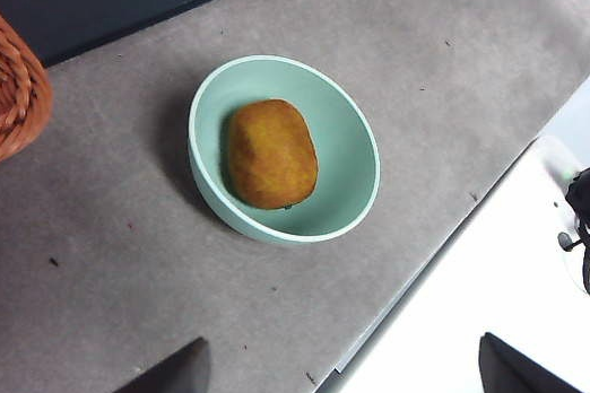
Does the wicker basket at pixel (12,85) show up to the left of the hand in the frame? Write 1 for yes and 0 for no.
1
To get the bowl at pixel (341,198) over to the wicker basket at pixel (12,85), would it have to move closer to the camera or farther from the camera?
Closer.
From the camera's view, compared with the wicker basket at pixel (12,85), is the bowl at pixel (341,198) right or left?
Right.
